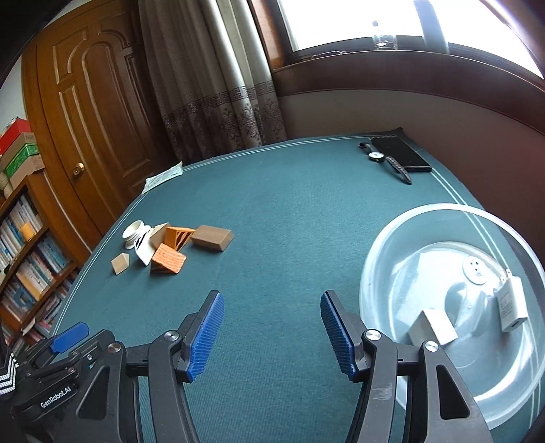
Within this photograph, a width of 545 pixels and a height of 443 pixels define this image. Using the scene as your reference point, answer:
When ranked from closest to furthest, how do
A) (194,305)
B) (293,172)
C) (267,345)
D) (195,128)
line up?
(267,345), (194,305), (293,172), (195,128)

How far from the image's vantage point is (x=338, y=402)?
4.41 inches

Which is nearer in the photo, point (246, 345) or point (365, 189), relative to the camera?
point (246, 345)

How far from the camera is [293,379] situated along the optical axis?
0.440ft

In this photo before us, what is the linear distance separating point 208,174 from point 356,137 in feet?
1.230

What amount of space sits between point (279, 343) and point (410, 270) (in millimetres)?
141

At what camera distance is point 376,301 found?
135 mm

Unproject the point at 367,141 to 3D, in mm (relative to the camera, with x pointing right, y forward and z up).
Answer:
(218, 419, 231)

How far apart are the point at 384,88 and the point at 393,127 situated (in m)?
0.114

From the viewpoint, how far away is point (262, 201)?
0.324 metres

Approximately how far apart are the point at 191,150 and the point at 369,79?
81.2 cm

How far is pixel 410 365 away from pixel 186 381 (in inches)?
3.43

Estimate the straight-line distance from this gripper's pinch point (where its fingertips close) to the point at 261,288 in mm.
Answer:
79

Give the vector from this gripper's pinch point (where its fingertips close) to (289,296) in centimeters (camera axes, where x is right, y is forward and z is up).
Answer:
(1.3, 6.2, -1.6)

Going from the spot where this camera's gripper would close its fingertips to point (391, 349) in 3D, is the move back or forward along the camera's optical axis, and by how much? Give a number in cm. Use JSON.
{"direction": "back", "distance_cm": 6.5}

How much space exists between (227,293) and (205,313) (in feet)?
0.397

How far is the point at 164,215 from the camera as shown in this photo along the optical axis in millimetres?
385

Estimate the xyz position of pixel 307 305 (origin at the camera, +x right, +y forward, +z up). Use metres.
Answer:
(0.030, 0.180, -0.058)

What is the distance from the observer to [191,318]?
0.292 feet

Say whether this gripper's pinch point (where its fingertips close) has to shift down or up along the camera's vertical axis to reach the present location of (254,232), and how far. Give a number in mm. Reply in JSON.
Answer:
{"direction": "up", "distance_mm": 46}

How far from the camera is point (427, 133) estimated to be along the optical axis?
0.374 metres

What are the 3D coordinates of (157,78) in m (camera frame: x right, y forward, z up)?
(-0.545, 0.645, 0.753)

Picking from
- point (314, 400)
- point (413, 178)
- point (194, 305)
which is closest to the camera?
point (314, 400)

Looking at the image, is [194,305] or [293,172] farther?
[293,172]

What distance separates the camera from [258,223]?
0.935 ft

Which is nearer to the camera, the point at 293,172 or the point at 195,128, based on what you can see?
the point at 293,172

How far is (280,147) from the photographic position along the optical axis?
0.489 m
